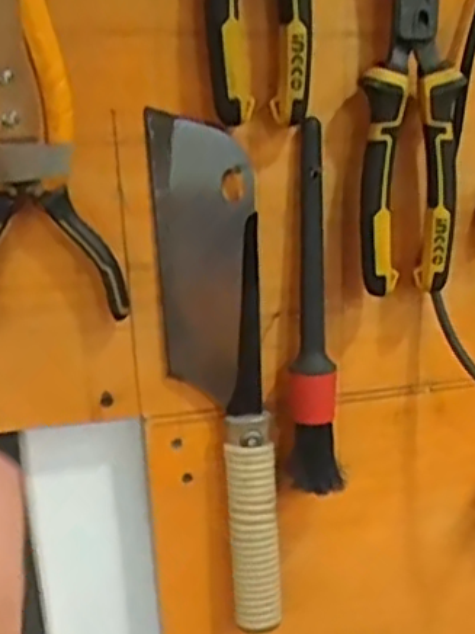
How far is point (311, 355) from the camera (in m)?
0.499
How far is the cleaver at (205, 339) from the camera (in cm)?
52.1
